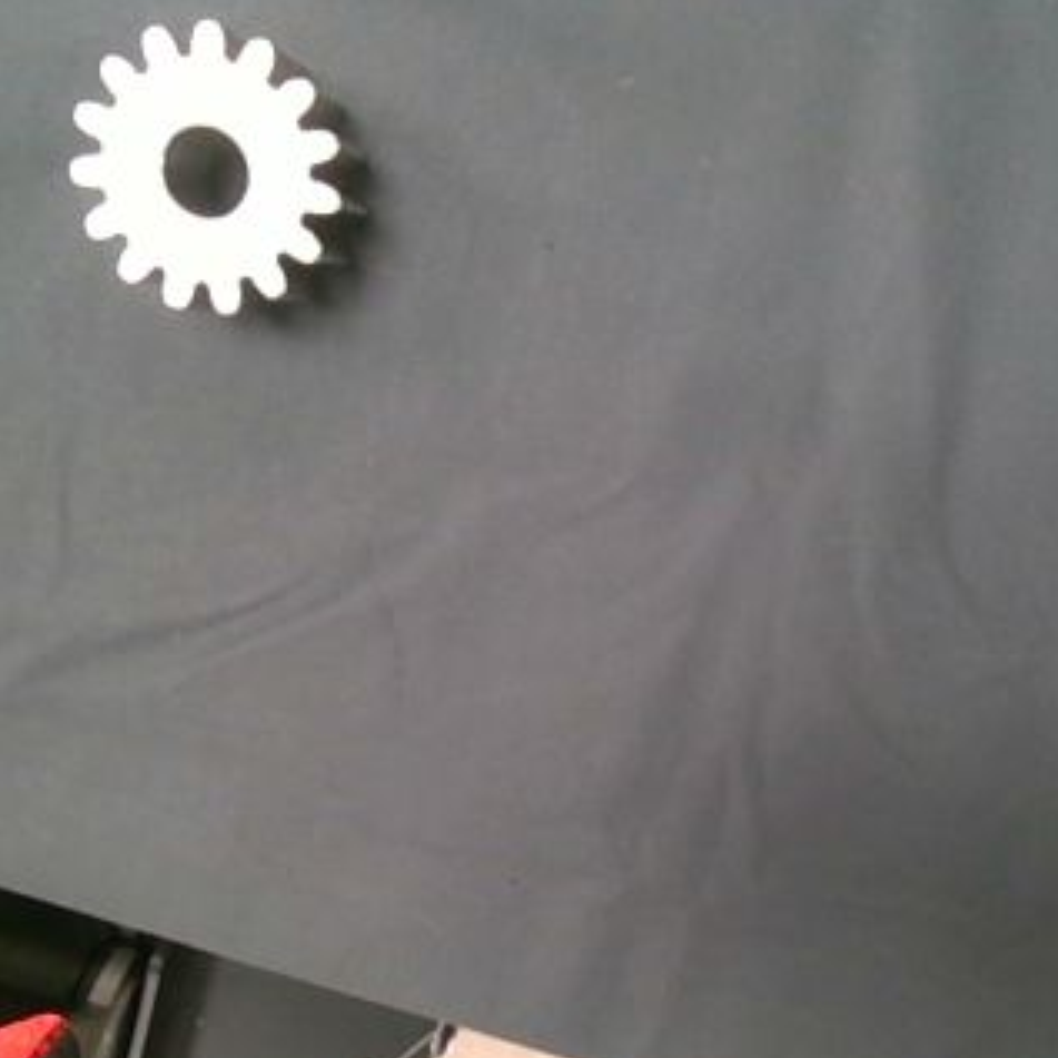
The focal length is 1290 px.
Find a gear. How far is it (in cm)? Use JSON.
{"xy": [205, 158], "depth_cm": 25.4}
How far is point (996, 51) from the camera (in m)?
0.27
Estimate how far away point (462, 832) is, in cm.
30.9
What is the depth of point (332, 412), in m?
0.28
